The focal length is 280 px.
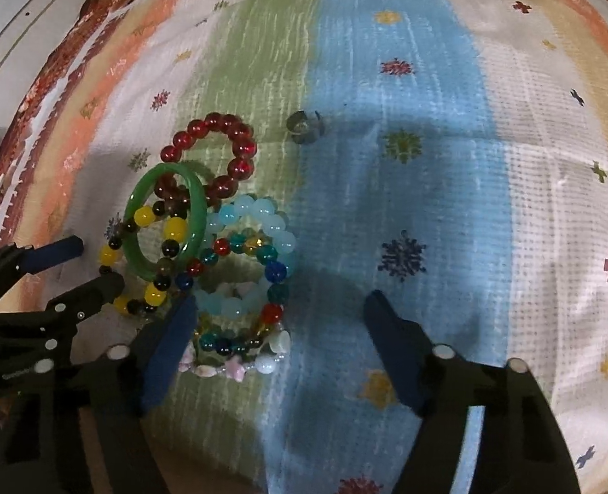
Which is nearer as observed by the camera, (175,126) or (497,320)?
(497,320)

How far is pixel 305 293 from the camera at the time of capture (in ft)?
0.434

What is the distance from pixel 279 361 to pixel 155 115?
209mm

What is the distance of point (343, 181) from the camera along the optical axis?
0.460ft

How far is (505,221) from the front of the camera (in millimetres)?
113

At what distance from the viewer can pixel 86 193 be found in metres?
0.194

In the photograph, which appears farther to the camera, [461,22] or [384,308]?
[461,22]

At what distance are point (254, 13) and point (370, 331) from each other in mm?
285

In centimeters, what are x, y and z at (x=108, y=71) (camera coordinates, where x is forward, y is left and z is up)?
(25.4, 25.9, 23.1)

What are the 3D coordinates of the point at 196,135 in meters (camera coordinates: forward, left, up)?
(0.172, 0.073, 0.075)

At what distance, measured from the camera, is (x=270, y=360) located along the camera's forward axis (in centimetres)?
12.7

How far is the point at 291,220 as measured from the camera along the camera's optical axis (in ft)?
0.467

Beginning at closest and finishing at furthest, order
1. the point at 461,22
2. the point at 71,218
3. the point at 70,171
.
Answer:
the point at 461,22, the point at 71,218, the point at 70,171

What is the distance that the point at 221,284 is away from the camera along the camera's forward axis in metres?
0.145

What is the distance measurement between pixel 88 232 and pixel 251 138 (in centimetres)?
15.6

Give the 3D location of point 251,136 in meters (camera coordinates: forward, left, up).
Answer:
(0.160, 0.031, 0.066)

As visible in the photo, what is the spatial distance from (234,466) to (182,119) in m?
0.234

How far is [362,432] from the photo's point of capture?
0.352 ft

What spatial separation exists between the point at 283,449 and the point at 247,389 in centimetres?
3.7

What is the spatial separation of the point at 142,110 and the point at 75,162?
10.5cm

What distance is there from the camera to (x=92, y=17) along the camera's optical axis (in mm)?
396

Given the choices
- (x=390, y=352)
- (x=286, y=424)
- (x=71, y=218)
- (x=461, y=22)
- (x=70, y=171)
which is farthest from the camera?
(x=70, y=171)

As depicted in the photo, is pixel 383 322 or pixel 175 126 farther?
pixel 175 126
